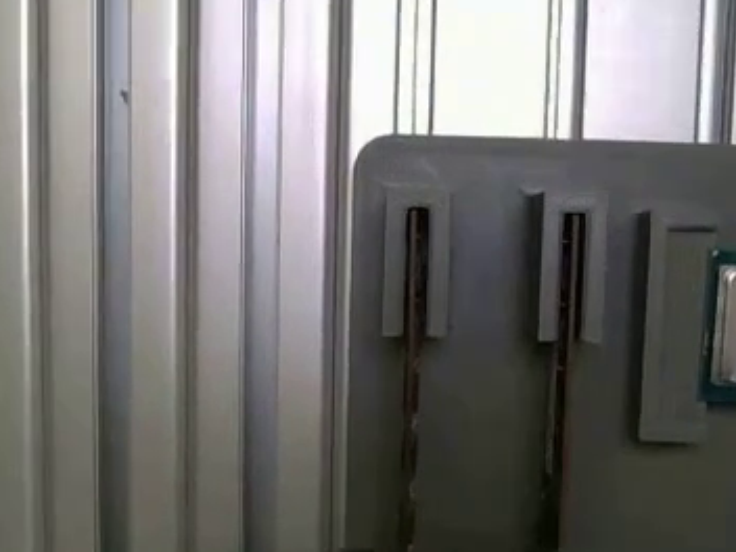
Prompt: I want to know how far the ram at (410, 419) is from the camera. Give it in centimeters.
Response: 20.9 cm or so.

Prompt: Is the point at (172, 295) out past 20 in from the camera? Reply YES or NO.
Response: NO

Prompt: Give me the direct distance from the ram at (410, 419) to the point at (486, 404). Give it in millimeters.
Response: Best guess: 20 mm.

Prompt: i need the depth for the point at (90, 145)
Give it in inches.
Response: 8.7 in, roughly.

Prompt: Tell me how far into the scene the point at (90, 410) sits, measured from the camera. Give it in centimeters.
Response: The depth is 22.1 cm.

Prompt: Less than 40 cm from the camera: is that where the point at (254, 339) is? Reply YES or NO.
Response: YES

